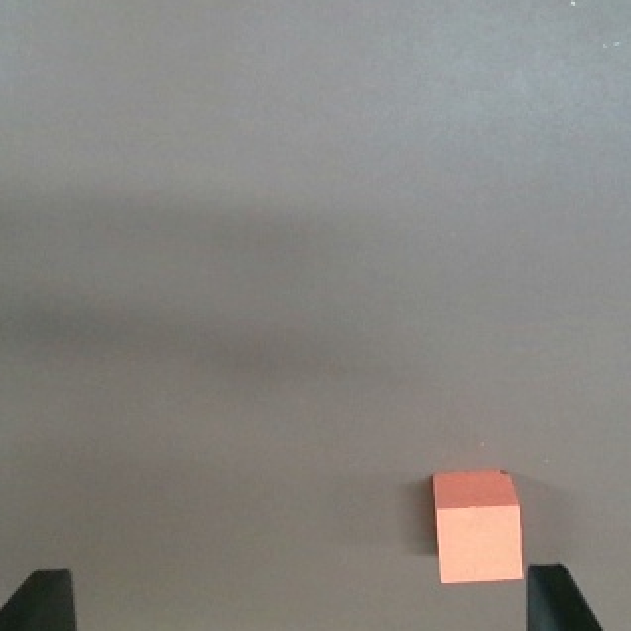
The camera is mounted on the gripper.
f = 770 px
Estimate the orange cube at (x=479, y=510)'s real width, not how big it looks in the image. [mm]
60
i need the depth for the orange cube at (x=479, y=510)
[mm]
549
